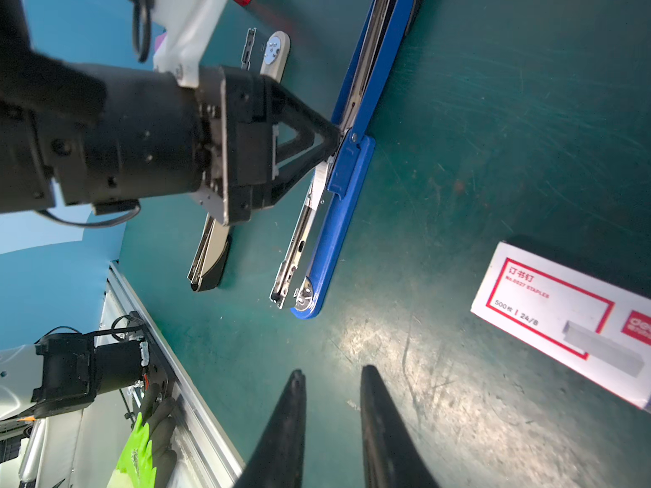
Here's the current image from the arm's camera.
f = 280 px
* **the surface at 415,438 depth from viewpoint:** 0.19 m.
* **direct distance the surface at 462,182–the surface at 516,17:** 0.09 m.
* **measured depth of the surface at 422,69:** 0.19 m.
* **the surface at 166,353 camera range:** 0.43 m.
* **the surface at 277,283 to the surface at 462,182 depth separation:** 0.07 m.
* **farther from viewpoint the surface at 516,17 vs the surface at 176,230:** The surface at 176,230.
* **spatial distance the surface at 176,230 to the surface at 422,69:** 0.40 m.
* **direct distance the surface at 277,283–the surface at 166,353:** 0.30 m.
